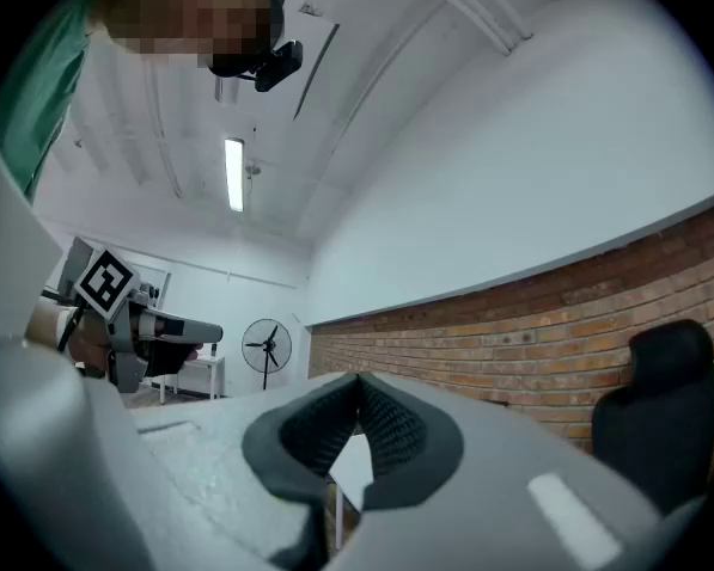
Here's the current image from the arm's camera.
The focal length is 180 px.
- pixel (378, 151) depth (from camera): 1.8 m
- pixel (231, 178) depth value: 1.9 m
- pixel (392, 201) distance from viewpoint: 1.3 m
- pixel (359, 178) range from camera: 2.2 m
- pixel (260, 350) distance to camera: 2.5 m
- range to pixel (406, 312): 1.2 m
- spatial distance pixel (425, 400) to pixel (406, 312): 1.2 m
- point-to-point distance pixel (231, 178)–pixel (378, 151): 1.9 m
